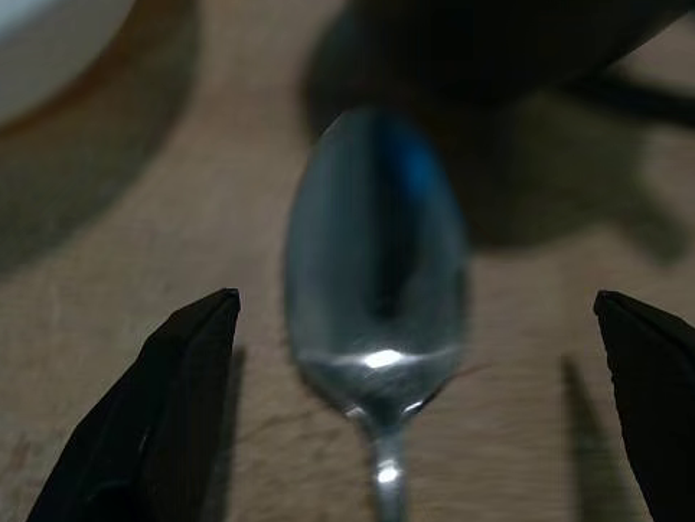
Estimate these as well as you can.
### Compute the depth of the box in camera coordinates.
I don't see the box anywhere in the frame.

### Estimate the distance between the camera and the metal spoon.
It's about 4 in away.

